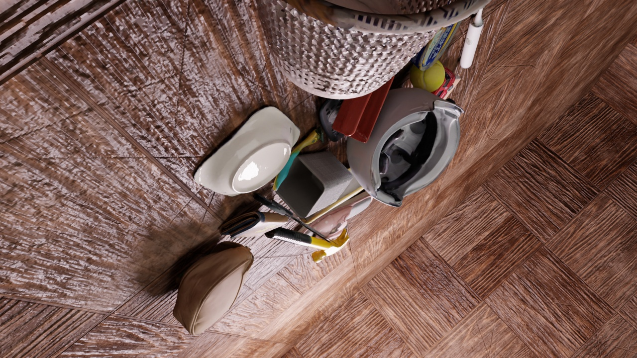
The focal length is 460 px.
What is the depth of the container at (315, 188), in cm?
85.8
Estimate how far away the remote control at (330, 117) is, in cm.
77.5
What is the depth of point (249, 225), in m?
0.846
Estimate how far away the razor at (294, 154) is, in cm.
78.0
